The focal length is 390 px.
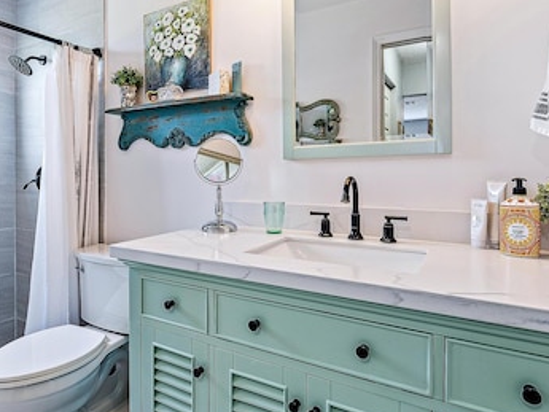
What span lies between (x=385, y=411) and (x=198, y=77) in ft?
4.91

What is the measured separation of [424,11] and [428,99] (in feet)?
0.99

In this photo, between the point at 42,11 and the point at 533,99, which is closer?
the point at 533,99

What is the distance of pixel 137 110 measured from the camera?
6.21ft

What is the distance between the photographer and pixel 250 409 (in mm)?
1073

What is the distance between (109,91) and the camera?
205cm

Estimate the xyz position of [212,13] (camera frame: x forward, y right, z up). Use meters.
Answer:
(1.73, -0.30, 0.90)

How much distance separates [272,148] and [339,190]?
33 cm

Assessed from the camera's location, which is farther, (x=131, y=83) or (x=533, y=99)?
(x=131, y=83)

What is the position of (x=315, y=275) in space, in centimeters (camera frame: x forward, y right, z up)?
(94, 9, -16)

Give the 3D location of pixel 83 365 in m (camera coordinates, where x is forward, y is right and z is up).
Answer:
(1.48, -0.77, -0.63)

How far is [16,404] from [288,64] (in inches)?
64.7

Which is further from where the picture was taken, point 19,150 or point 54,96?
point 19,150

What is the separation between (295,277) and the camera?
963 mm

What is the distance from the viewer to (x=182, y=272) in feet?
3.76

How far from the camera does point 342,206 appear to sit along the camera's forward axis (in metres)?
1.54

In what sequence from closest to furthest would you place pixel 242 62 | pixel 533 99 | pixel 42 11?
1. pixel 533 99
2. pixel 242 62
3. pixel 42 11

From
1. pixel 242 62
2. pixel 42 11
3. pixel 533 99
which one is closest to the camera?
pixel 533 99

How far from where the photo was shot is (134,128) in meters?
1.95

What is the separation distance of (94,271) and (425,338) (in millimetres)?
1522

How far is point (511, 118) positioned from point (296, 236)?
786 millimetres

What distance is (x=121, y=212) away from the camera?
205 cm

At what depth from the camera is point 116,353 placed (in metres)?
1.73
